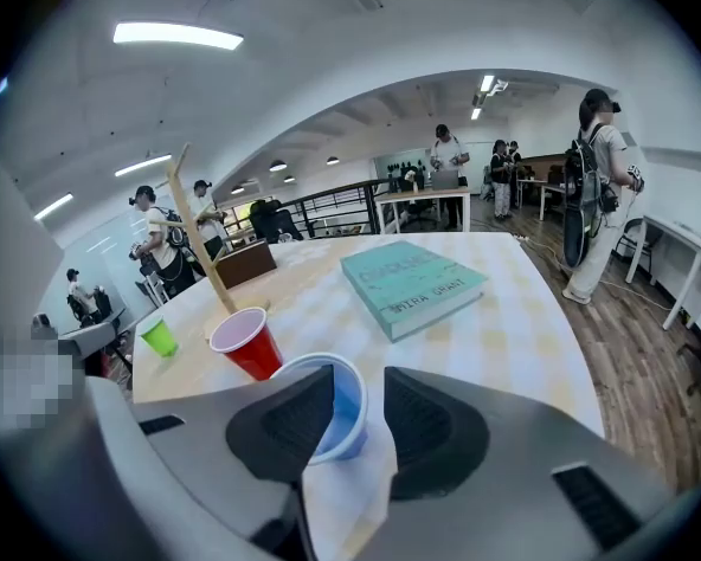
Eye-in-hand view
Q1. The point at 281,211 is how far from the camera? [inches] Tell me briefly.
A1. The point at 281,211 sits about 97 inches away.

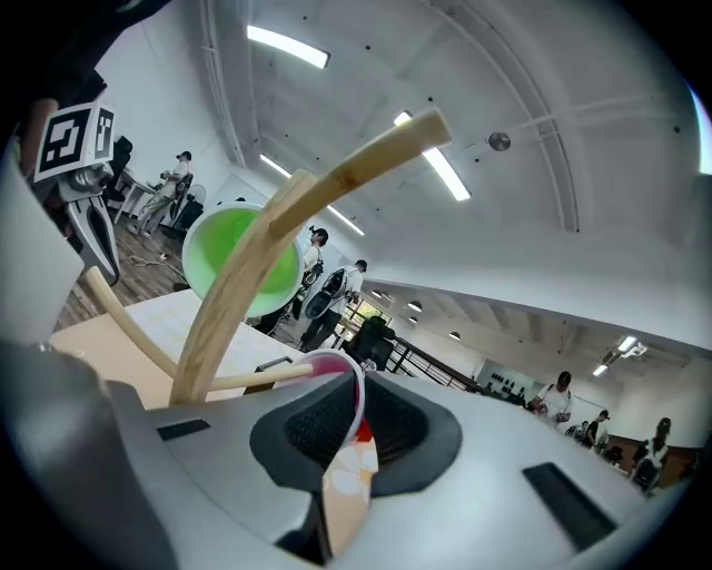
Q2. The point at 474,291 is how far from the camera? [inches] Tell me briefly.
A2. The point at 474,291 sits about 101 inches away.

